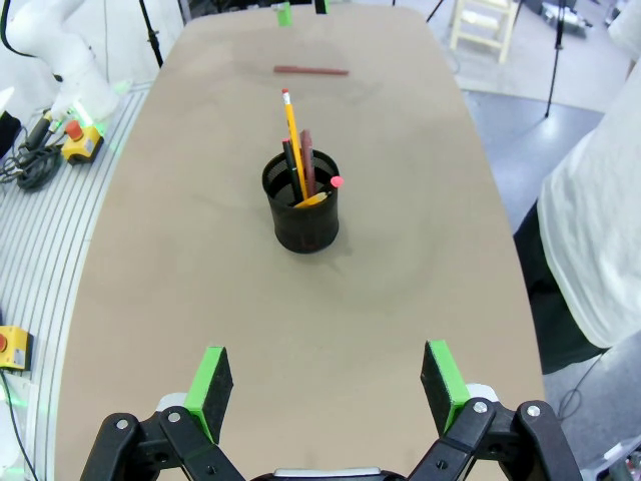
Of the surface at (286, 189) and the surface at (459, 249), the surface at (286, 189) is higher.
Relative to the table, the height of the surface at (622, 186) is 9.5 cm.
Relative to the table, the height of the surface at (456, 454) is 30.7 cm.
